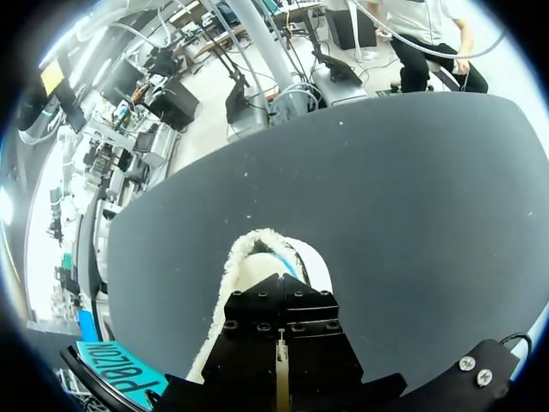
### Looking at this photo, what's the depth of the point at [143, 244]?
27 cm

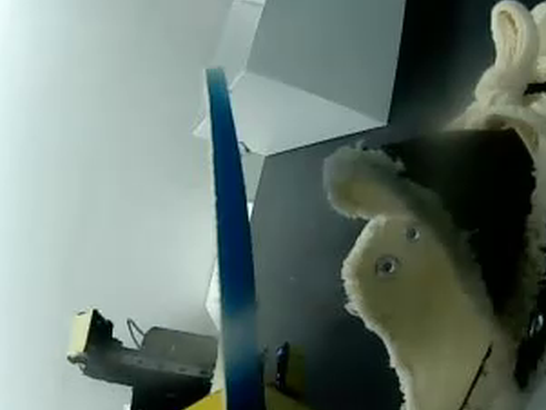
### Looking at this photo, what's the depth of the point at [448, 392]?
15 cm

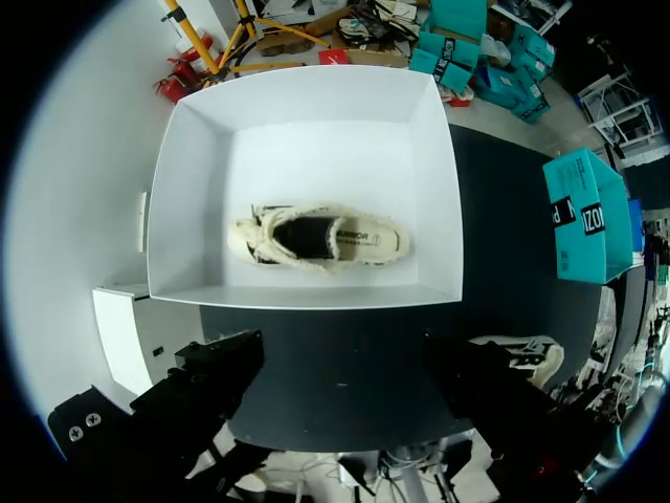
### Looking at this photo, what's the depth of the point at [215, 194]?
34 cm

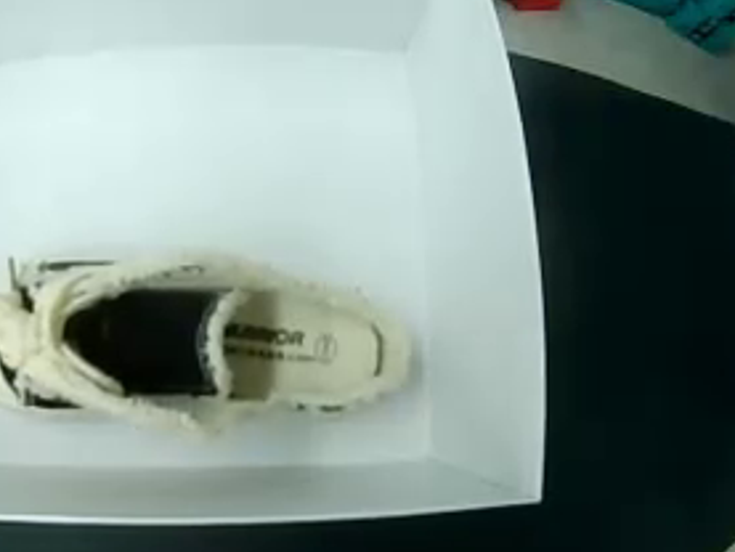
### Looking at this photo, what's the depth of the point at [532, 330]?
23 cm

